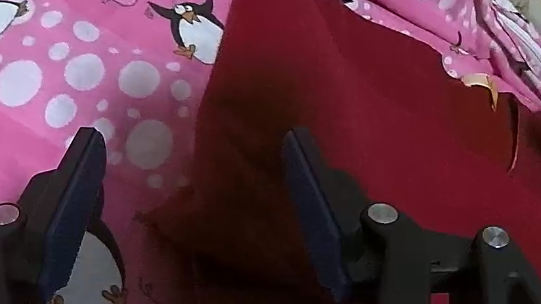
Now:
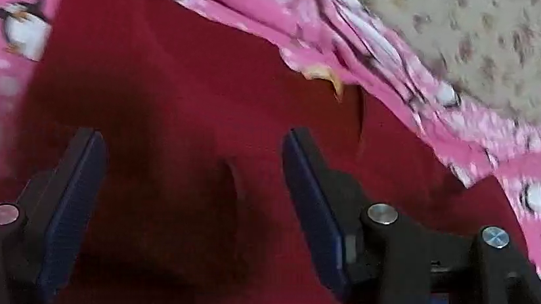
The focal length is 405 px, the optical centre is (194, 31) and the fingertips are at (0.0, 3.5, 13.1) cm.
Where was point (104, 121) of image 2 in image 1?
[274, 127]
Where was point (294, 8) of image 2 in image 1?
[455, 14]
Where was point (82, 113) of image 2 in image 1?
[261, 118]
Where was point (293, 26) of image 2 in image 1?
[454, 32]
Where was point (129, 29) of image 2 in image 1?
[308, 33]
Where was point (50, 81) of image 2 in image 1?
[224, 85]
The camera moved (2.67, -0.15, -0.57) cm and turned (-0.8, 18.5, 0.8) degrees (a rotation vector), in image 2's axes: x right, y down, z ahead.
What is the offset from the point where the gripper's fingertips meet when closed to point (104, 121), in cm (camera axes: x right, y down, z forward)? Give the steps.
In image 1: (274, 127)
Lens distortion: too large to triangulate
Estimated depth ~ 17.0 cm
Right of the camera ~ -4.0 cm
Down from the camera ~ 4.0 cm
Offset = (right, down, depth) - fingertips = (-4.0, 4.0, 17.0) - (0.0, 3.5, 13.1) = (-4.0, 0.5, 3.9) cm
Between the fingers? no
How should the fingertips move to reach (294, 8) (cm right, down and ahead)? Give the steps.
In image 1: (455, 14)
Lens distortion: too large to triangulate
Estimated depth ~ 33.8 cm
Right of the camera ~ 8.5 cm
Down from the camera ~ -1.9 cm
Offset = (right, down, depth) - fingertips = (8.5, -1.9, 33.8) - (0.0, 3.5, 13.1) = (8.5, -5.4, 20.7) cm
Between the fingers? no
